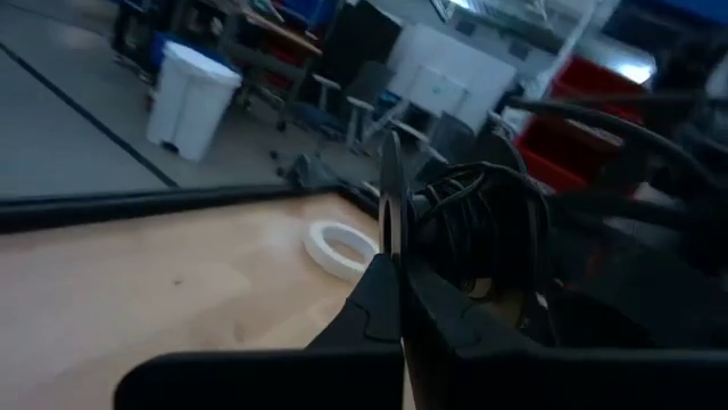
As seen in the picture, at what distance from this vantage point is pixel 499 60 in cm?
425.3

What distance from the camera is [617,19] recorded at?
1.65m

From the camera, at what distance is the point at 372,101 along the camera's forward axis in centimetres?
299.4

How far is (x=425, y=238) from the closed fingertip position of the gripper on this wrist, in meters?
0.02

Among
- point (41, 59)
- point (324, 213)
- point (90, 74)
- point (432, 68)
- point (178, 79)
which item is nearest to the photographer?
point (324, 213)

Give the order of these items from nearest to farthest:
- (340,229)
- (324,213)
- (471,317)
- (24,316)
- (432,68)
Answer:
(471,317)
(24,316)
(340,229)
(324,213)
(432,68)

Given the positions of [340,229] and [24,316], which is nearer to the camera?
[24,316]

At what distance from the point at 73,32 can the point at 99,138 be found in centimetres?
263.0

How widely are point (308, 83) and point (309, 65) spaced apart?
175 millimetres

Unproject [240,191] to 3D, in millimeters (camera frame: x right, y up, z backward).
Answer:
(-160, 21, -469)

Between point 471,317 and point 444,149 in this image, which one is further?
point 444,149

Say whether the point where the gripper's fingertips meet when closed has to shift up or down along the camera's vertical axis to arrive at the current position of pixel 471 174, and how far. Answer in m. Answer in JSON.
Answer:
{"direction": "up", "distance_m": 0.032}

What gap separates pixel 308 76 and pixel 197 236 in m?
3.63

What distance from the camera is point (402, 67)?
4599 millimetres

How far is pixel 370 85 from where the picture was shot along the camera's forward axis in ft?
9.77

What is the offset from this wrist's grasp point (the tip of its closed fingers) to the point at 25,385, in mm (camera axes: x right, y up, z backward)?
(-185, -72, -78)

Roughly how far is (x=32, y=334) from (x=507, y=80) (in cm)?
467.2

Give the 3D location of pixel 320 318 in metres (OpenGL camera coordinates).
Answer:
(-0.044, -0.103, -0.347)

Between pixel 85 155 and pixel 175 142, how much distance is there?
0.58 metres

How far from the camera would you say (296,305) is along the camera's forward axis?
1.140ft

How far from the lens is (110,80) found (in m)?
3.06

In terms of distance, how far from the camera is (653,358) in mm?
36

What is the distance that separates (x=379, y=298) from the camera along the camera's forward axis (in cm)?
7.6

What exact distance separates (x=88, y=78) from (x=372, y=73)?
2.25 m

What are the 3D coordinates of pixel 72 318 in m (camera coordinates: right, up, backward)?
(-0.186, -0.069, -0.231)

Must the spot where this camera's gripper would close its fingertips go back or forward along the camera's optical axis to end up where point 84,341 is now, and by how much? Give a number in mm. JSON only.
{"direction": "forward", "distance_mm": 112}
